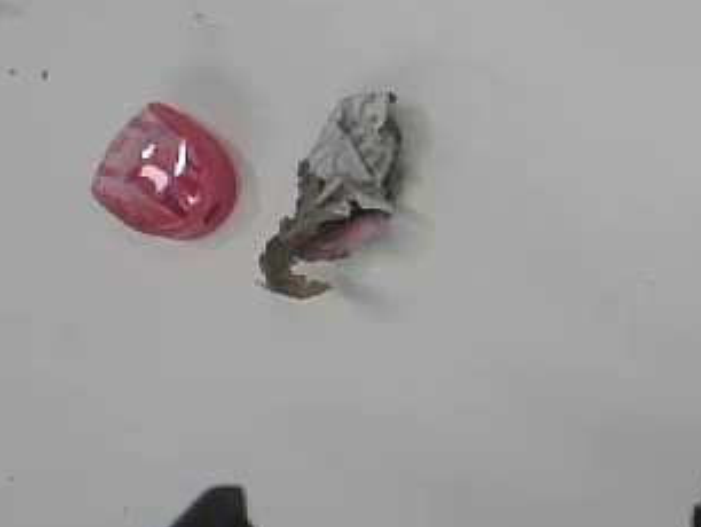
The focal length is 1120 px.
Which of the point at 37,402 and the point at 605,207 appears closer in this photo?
the point at 605,207

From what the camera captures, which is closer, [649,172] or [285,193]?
[649,172]

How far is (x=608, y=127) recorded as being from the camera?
0.332m

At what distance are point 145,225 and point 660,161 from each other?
0.158m

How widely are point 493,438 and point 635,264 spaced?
0.222 ft

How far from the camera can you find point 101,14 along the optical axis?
15.14 inches

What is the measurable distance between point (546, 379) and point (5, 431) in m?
0.180

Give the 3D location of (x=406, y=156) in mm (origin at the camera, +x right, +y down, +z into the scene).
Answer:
(17, -33, 350)

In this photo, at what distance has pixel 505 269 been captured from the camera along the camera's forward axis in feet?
1.111

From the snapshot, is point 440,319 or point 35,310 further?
point 35,310

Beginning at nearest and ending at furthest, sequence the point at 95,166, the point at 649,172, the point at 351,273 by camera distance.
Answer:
the point at 649,172 < the point at 351,273 < the point at 95,166

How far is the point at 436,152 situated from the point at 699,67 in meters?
0.083

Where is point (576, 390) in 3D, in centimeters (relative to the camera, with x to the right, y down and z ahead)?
(6.7, 3.8, 33.0)

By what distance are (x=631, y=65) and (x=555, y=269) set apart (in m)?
0.065

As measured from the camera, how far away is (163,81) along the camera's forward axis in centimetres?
37.7

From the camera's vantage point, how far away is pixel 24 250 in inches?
15.26

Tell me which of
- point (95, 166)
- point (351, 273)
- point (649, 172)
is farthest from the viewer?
point (95, 166)

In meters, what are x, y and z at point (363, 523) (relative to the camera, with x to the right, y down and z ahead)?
(0.004, 0.080, 0.347)

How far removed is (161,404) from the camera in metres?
0.369

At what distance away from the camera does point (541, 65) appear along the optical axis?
339 mm

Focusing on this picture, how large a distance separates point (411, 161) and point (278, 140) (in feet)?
0.145

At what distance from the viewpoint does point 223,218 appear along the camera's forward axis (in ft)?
1.196

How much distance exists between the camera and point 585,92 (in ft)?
1.097
